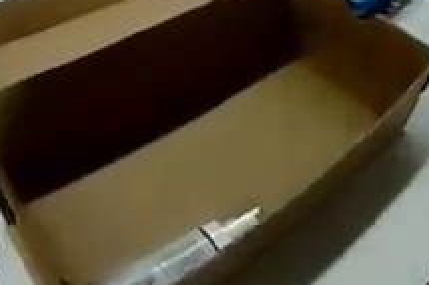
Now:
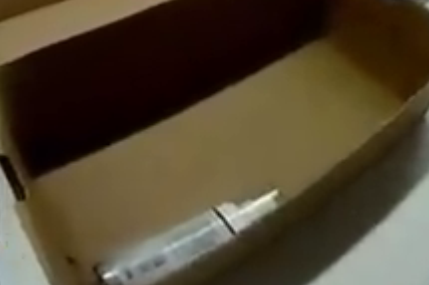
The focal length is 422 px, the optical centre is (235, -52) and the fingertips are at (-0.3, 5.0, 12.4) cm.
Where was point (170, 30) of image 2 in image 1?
[150, 57]
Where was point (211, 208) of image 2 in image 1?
[196, 227]
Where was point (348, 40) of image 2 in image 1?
[323, 61]
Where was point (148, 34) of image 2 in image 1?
[129, 62]
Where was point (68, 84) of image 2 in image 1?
[53, 113]
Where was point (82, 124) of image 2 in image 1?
[68, 151]
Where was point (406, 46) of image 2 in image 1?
[378, 65]
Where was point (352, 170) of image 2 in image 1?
[332, 184]
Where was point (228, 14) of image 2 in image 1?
[202, 41]
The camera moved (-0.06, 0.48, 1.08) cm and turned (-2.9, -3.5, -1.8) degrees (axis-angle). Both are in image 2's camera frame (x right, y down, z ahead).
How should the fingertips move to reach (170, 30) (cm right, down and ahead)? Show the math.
In image 1: (150, 57)
Lens distortion: small
Without the rotation = (150, 57) rotated by (2.9, 3.5, 1.8) degrees = (174, 31)
Shift in x = 174 - 170 = 4 px, too small to triangulate
Depth: about 28.9 cm
Right of the camera: about -4.6 cm
Down from the camera: about 5.8 cm
From the fingertips = (right, down, depth) - fingertips = (-4.6, 5.8, 28.9) - (-0.3, 5.0, 12.4) = (-4.3, 0.8, 16.5) cm
Between the fingers? no
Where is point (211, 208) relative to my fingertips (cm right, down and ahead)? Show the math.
In image 1: (196, 227)
Lens distortion: too large to triangulate
Depth: about 23.6 cm
Right of the camera: about -1.6 cm
Down from the camera: about 16.9 cm
From the fingertips = (right, down, depth) - fingertips = (-1.6, 16.9, 23.6) - (-0.3, 5.0, 12.4) = (-1.3, 11.9, 11.2) cm
Between the fingers? no
